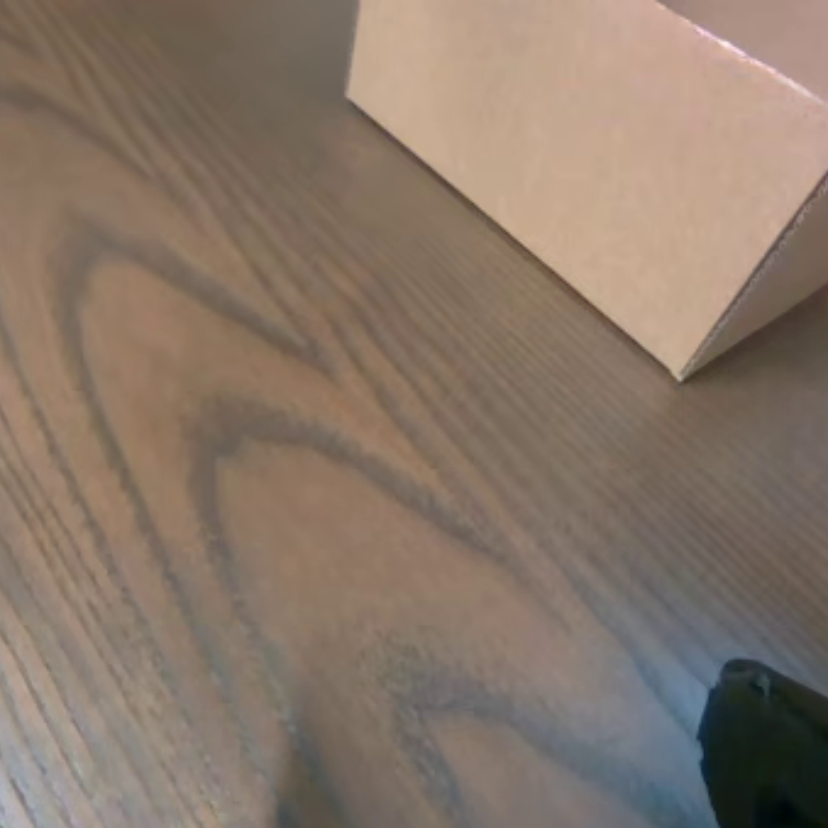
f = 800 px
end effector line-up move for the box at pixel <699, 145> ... 111 mm right / 53 mm up.
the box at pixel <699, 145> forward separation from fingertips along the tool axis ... 169 mm.
